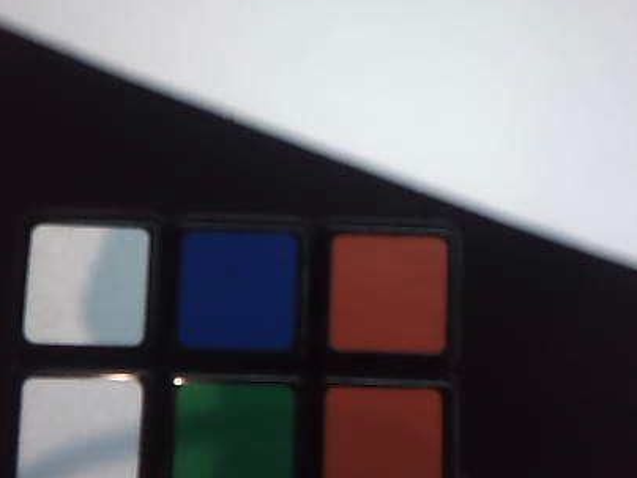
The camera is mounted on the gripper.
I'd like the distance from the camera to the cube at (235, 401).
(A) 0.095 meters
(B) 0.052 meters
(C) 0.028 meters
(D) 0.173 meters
A
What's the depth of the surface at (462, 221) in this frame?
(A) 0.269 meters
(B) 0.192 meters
A
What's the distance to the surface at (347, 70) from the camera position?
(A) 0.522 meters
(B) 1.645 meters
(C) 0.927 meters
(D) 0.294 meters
D
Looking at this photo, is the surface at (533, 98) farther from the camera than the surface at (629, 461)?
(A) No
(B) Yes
B
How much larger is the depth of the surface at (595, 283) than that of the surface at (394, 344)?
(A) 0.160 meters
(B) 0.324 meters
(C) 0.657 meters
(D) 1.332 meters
A
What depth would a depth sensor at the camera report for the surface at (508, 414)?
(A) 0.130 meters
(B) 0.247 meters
B
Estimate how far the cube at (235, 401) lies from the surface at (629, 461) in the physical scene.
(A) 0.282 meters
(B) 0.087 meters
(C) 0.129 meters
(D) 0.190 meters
D
